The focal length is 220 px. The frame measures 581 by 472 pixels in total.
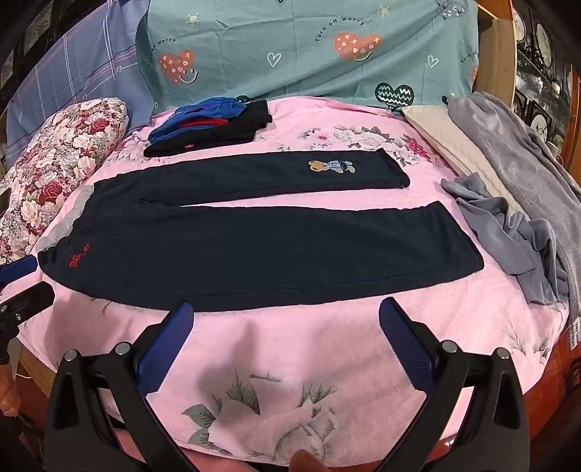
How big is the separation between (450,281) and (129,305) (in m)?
0.34

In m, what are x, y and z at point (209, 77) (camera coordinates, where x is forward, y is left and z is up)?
(0.571, 0.258, 0.527)

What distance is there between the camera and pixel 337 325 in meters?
0.17

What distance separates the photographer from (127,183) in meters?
0.35

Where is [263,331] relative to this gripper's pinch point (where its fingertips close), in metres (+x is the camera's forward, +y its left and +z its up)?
(0.037, 0.021, -0.040)

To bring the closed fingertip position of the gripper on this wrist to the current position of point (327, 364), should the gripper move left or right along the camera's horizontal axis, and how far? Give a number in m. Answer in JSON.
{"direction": "right", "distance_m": 0.028}

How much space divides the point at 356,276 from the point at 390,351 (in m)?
0.08

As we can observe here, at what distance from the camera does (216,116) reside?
454 millimetres

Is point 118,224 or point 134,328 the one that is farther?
point 118,224

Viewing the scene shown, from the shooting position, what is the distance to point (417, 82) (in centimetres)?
55.0

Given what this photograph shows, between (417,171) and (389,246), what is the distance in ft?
0.88

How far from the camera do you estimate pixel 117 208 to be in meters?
0.30

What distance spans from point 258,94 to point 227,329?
0.69 m

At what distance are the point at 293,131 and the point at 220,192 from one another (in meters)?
0.28

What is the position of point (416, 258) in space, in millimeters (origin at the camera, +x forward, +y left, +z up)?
(213, -141, -25)

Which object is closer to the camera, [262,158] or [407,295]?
[407,295]

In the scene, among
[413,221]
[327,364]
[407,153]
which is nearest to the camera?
[327,364]

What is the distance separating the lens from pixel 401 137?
500mm

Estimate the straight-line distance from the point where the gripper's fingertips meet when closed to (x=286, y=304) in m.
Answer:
0.06

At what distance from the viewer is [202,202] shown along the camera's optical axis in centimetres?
31.3

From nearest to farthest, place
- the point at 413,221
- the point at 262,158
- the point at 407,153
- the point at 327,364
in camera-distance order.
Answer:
1. the point at 327,364
2. the point at 413,221
3. the point at 262,158
4. the point at 407,153

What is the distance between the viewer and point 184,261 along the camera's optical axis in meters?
0.22

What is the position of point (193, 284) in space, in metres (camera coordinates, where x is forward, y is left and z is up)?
(0.197, 0.090, -0.046)

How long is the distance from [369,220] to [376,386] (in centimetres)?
19.2

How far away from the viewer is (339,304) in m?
0.18

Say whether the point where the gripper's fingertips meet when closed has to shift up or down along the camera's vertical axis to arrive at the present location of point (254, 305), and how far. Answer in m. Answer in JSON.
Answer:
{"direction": "down", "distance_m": 0.023}

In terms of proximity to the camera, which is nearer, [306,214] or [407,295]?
[407,295]
